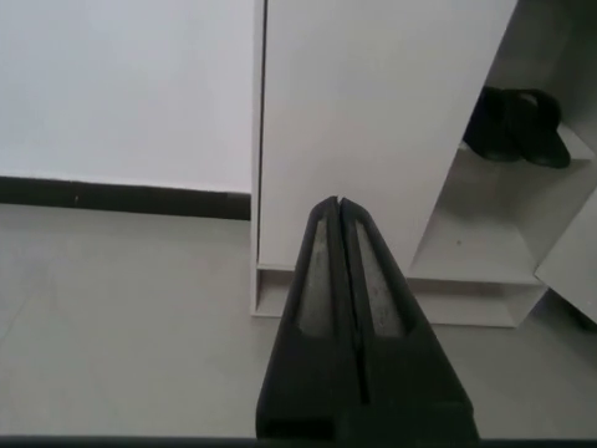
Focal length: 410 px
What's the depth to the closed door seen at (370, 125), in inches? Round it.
Somewhere near 17 inches.
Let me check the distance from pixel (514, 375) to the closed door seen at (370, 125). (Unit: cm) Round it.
My estimate is 50 centimeters.
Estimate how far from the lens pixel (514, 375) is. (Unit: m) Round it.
Roughly 0.66 meters from the viewpoint.
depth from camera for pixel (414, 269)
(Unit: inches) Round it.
Estimated at 25 inches.
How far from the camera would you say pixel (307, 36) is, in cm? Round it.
Around 38 centimeters.
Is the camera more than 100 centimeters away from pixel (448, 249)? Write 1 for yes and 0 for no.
0
